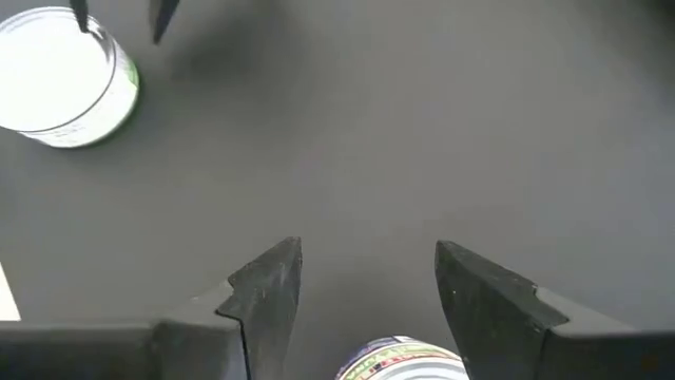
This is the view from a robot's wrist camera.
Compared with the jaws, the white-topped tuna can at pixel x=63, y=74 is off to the left.
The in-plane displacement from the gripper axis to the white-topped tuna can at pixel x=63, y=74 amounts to 0.179 m to the left and 0.051 m up.
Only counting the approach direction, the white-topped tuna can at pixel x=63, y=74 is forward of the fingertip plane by 0.122 m.
